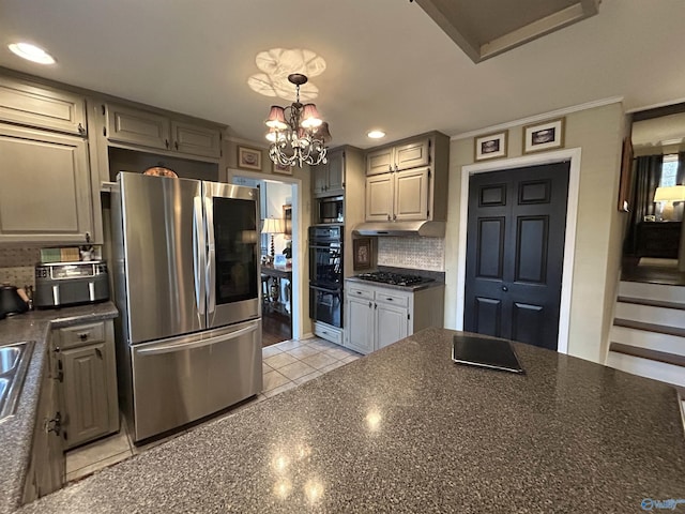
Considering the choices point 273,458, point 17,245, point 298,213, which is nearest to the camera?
point 273,458

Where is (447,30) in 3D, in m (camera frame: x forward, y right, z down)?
(1.13, 0.39, -0.84)

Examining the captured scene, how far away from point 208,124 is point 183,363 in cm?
198

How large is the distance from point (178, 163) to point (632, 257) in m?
6.31

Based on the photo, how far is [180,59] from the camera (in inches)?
68.6

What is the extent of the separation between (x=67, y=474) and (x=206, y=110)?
8.45ft

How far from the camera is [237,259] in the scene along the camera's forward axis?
2324 mm

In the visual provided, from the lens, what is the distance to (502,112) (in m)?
2.54

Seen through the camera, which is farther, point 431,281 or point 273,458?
point 431,281

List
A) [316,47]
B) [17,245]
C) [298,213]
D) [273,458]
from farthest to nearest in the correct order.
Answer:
[298,213]
[17,245]
[316,47]
[273,458]

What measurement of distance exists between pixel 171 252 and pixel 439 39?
1986 mm

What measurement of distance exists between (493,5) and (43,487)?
7.35 feet

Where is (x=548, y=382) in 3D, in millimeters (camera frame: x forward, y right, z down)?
(1090, 737, 450)

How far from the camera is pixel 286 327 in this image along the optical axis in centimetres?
452

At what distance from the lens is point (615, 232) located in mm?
2598

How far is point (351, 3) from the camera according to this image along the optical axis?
51.9 inches

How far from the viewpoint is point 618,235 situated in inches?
109

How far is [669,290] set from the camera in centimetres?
310

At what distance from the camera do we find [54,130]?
200 cm

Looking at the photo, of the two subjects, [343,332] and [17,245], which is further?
[343,332]

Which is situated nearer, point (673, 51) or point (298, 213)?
point (673, 51)

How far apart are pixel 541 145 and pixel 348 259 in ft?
7.06

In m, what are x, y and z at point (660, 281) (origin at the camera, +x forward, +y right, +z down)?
(3.37, 3.52, 0.27)
